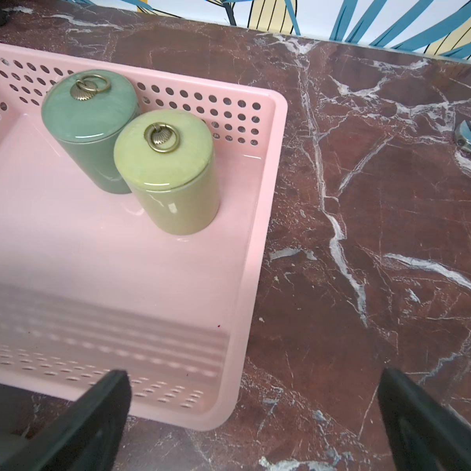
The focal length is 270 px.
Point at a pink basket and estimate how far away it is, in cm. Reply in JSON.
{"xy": [41, 290], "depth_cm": 25.2}
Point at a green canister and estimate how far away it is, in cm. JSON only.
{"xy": [91, 105], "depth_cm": 22.2}
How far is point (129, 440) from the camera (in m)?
0.212
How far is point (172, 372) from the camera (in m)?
0.228
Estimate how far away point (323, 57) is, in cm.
40.1
